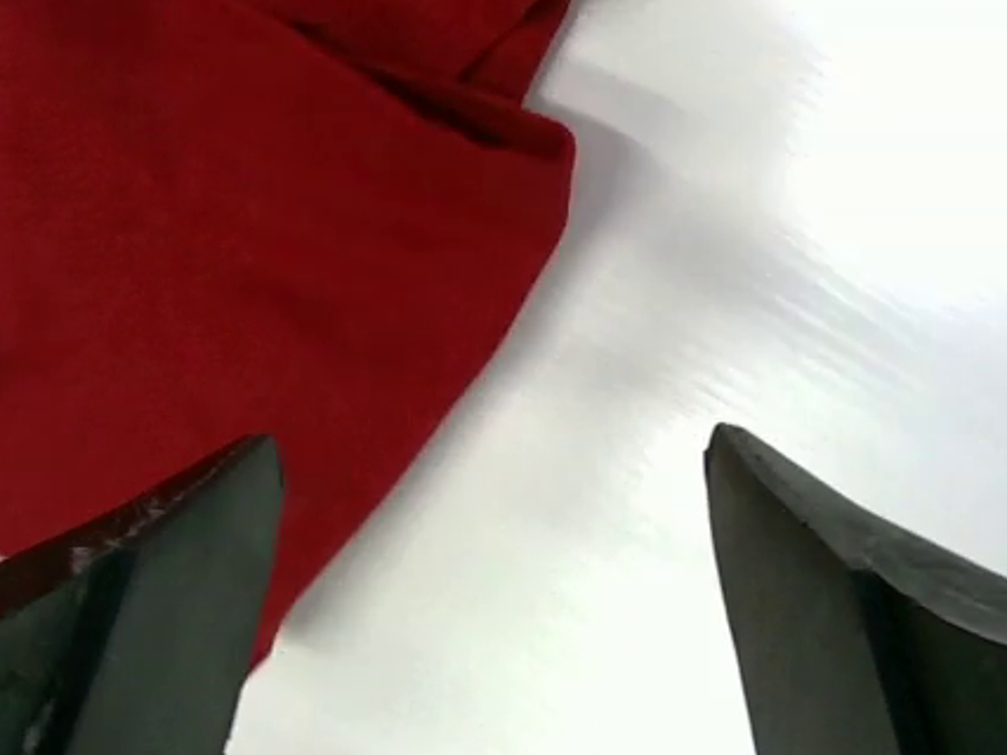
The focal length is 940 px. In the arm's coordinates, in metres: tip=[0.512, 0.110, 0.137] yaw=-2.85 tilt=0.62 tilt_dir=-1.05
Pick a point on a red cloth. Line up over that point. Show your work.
Red cloth: pixel (161, 161)
Spot straight below the gripper: (567, 304)
Gap right in the image ≈ -0.102 m
Gap up in the image ≈ 0.038 m
Image right, in the arm's axes = (cos(yaw), sin(yaw)) = (cos(-2.85), sin(-2.85)) = (-0.958, -0.287)
Image up, in the arm's axes = (-sin(yaw), cos(yaw)) = (0.287, -0.958)
Move = gap right × image right + gap up × image up = -0.102 × (-0.958, -0.287) + 0.038 × (0.287, -0.958) = (0.109, -0.007) m
New position = tip + move = (0.512, 0.110) + (0.109, -0.007) = (0.621, 0.103) m
Length of the move = √(0.109² + (-0.007)²) = 0.109 m
Lined up before the move (within 0.02 m)? 0.109 ≥ 0.02, so no
